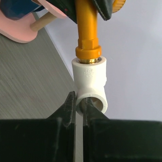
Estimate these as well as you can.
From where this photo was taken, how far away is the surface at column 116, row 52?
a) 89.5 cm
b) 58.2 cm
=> b
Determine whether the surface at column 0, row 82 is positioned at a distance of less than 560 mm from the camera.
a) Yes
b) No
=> a
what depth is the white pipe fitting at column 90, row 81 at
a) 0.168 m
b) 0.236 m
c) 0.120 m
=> c
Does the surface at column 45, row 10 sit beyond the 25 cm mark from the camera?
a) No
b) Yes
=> b
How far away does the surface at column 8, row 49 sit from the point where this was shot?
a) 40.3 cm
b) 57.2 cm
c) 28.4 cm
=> a
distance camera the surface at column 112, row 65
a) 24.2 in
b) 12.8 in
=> a
